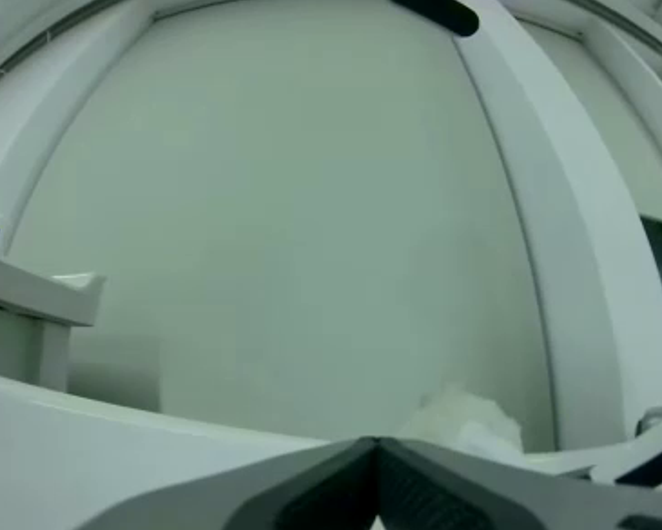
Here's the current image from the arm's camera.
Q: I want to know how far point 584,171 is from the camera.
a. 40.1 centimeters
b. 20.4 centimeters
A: a. 40.1 centimeters
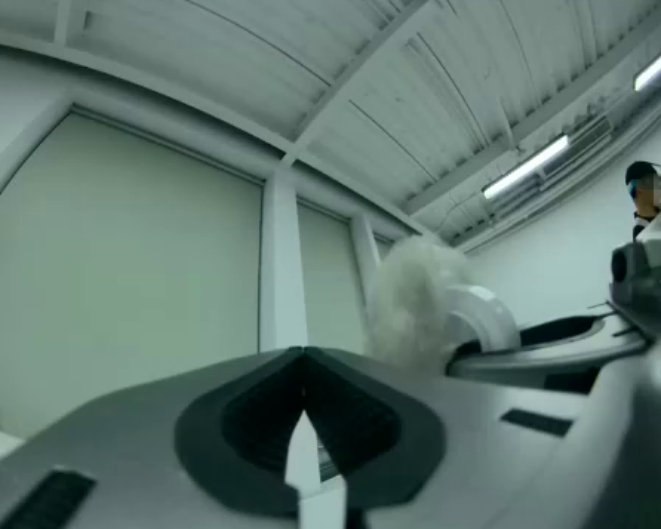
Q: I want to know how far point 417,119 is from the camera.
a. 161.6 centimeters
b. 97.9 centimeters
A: a. 161.6 centimeters
